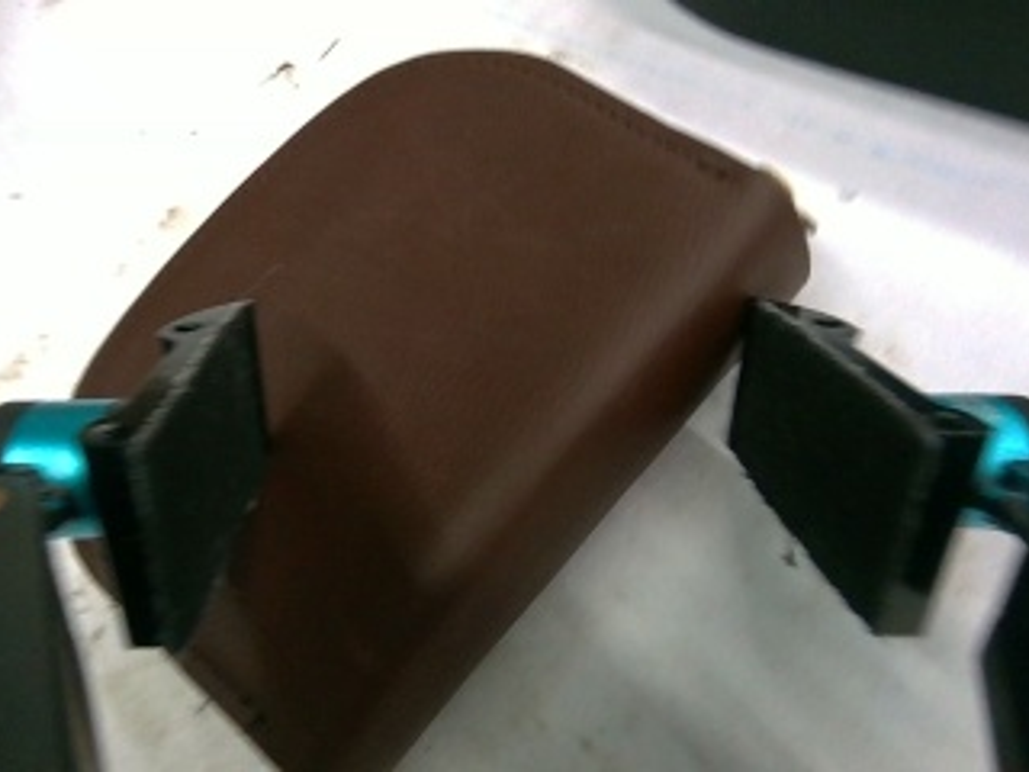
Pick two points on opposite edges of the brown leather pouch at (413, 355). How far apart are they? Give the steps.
True span ≈ 8.7 cm
Endpoints: (229, 574), (624, 108)
Span in pixels = √((624 - 229)² + (574 - 108)²) = 611 px
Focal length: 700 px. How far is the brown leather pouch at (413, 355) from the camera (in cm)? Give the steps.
Depth = focal length · true span / span in pixels = 700 · 8.7 / 611 = 10.0 cm
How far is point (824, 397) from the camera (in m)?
0.078
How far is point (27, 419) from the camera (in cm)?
7.7
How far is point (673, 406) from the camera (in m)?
0.092
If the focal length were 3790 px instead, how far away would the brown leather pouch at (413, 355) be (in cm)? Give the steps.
Depth = focal length · true span / span in pixels = 3790 · 8.7 / 611 = 54.0 cm
